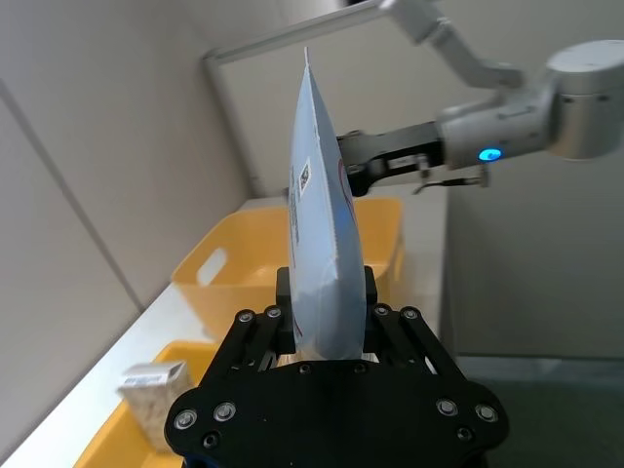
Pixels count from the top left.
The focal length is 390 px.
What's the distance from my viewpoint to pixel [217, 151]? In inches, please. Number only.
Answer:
36.3
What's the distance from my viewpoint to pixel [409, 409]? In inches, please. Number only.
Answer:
4.2
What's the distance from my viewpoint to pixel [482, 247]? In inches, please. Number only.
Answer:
36.6
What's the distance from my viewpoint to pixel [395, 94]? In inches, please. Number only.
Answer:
30.9
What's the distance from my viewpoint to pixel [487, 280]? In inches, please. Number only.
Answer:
38.6
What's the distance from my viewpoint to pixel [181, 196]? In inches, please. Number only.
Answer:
31.8
